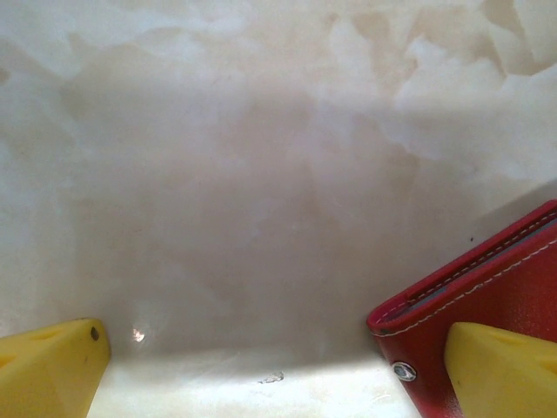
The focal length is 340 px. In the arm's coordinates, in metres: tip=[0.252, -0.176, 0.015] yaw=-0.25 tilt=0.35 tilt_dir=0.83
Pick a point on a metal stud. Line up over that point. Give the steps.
Metal stud: pixel (405, 372)
Spot straight below the gripper: (272, 327)
Offset right in the image ~ 0.037 m
Offset up in the image ~ -0.012 m
Image right, in the arm's axes = (cos(yaw), sin(yaw)) = (cos(-0.25), sin(-0.25)) = (0.969, -0.247)
Image up, in the arm's axes = (-sin(yaw), cos(yaw)) = (0.247, 0.969)
Move = offset right * image right + offset up * image up = 0.037 * (0.969, -0.247) + (-0.012) * (0.247, 0.969) = (0.033, -0.021) m
Goal = tip + move = (0.252, -0.176) + (0.033, -0.021) = (0.285, -0.197) m
Length of the move = sqrt(0.033**2 + (-0.021)**2) = 0.039 m
Lined up before moving (within 0.02 m)? 0.039 >= 0.02, so no
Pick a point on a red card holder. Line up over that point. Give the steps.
Red card holder: pixel (501, 285)
Spot straight below the gripper: (272, 327)
Offset right in the image ~ 0.060 m
Offset up in the image ~ 0.015 m
Image right, in the arm's axes = (cos(yaw), sin(yaw)) = (cos(-0.25), sin(-0.25)) = (0.969, -0.247)
Image up, in the arm's axes = (-sin(yaw), cos(yaw)) = (0.247, 0.969)
Move = offset right * image right + offset up * image up = 0.060 * (0.969, -0.247) + 0.015 * (0.247, 0.969) = (0.062, 0.000) m
Goal = tip + move = (0.252, -0.176) + (0.062, 0.000) = (0.314, -0.176) m
Length of the move = sqrt(0.062**2 + 0.000**2) = 0.062 m
Lined up before moving (within 0.02 m)? 0.062 >= 0.02, so no
